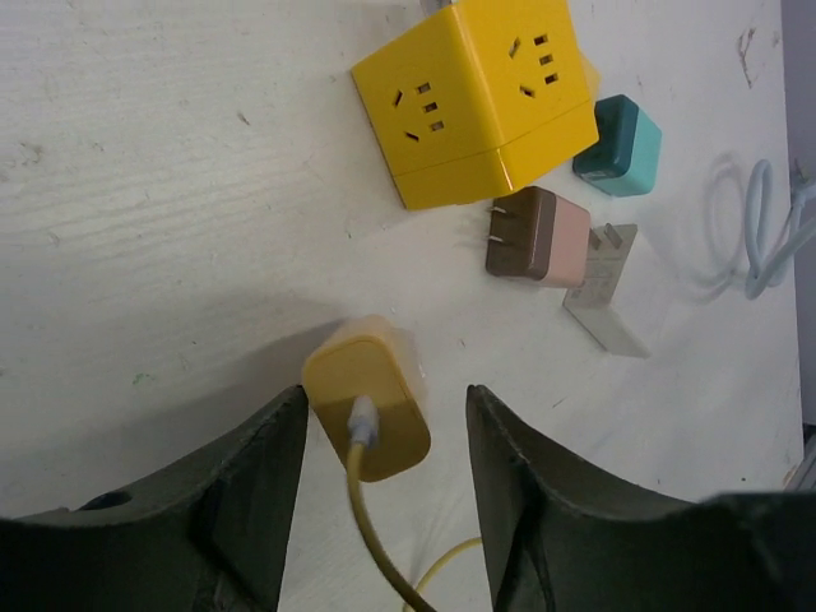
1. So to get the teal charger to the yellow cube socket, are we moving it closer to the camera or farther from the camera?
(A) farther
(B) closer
B
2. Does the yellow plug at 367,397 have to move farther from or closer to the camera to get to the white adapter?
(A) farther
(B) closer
A
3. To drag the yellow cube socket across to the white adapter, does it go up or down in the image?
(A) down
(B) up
A
